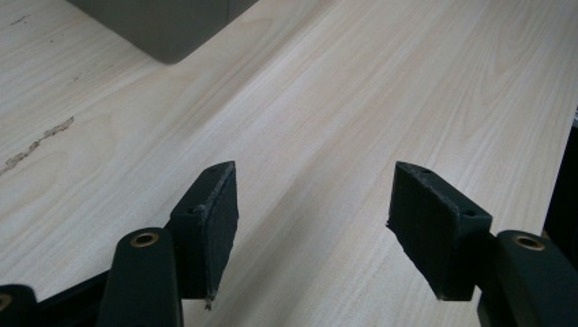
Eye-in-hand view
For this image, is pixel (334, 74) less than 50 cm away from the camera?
yes
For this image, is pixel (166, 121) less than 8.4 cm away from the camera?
no
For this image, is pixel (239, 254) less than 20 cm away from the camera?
yes
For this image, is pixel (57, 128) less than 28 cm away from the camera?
yes
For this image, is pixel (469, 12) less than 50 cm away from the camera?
yes
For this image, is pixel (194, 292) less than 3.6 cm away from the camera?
no
